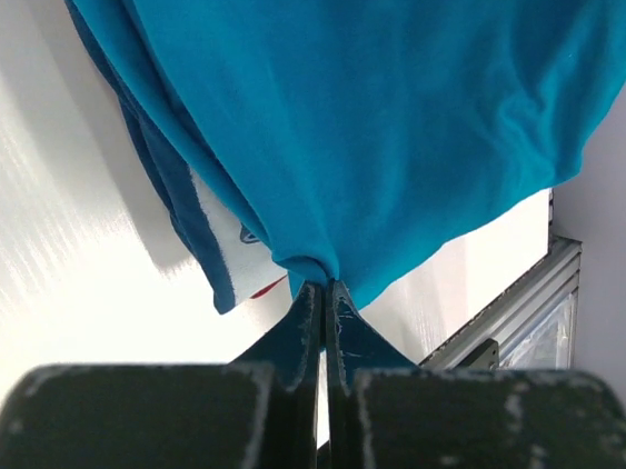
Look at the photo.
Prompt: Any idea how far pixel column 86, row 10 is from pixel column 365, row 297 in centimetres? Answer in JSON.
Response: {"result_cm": 16}

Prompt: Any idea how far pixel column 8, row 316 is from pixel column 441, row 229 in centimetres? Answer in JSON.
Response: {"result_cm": 22}

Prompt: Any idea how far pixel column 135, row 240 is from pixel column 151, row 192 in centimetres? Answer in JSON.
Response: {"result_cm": 3}

